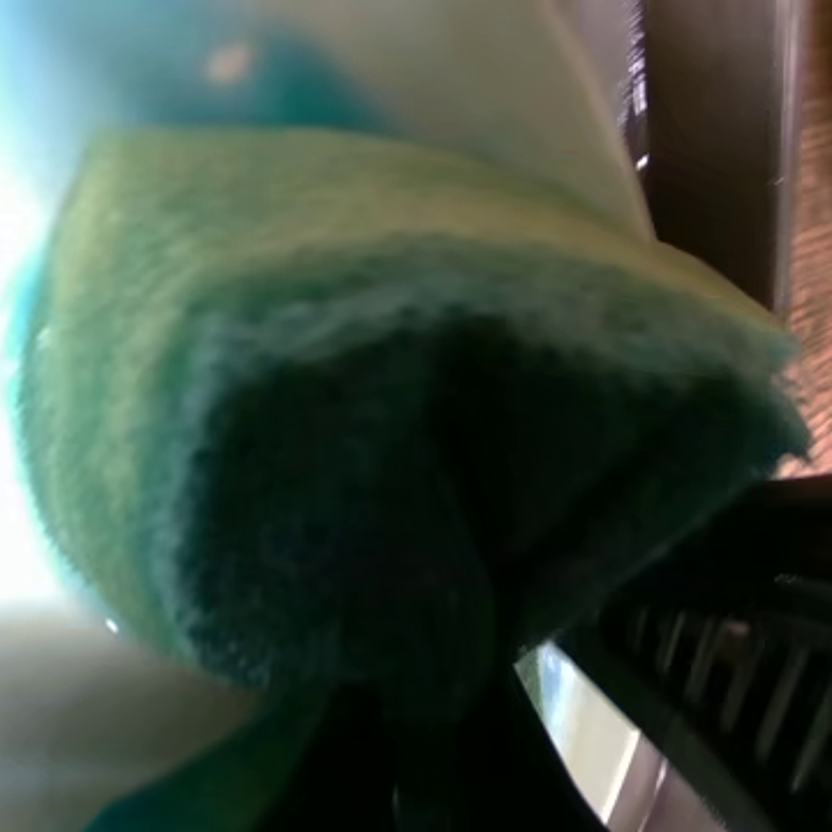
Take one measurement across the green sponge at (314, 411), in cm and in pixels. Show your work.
True span ≈ 8.2 cm
Edges: (25, 351), (728, 499)
Apparent span = √((728 - 25)² + (499 - 351)²) = 718 px
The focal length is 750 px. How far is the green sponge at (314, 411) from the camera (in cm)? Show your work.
Depth = focal length × true span / apparent span = 750 × 8.2 / 718 = 8.6 cm
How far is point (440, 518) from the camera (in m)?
0.093
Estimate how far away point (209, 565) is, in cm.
8.8
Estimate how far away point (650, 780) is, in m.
0.173
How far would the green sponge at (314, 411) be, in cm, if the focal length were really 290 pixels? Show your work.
Depth = focal length × true span / apparent span = 290 × 8.2 / 718 = 3.3 cm
